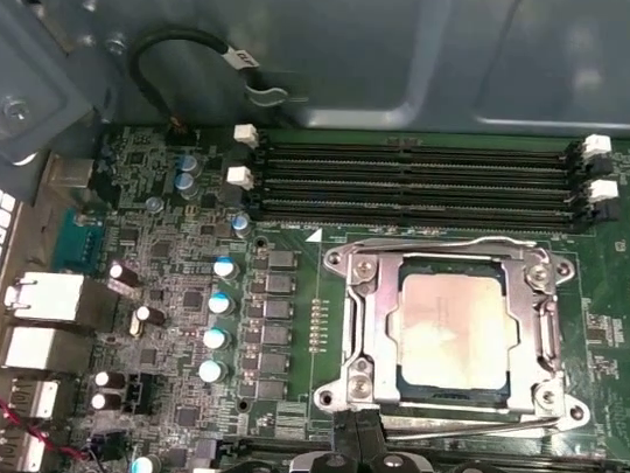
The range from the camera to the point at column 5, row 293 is 0.165 m.
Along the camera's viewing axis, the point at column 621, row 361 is 0.174 m out.
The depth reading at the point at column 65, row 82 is 0.155 m.
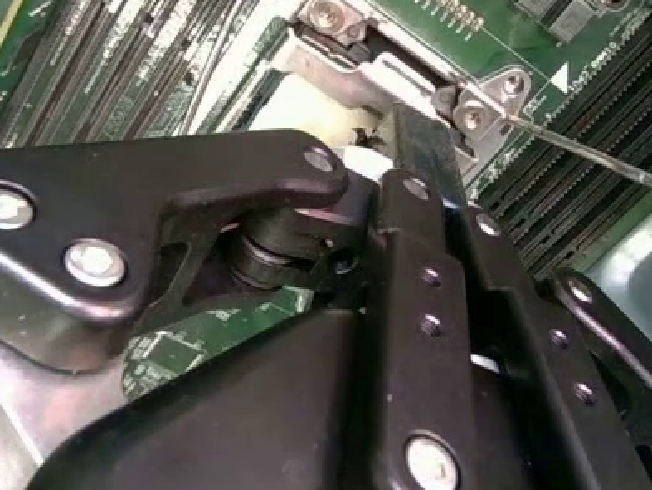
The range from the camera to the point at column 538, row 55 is 0.164 m.
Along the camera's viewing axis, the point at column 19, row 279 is 0.065 m out.
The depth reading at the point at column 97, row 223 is 0.075 m.
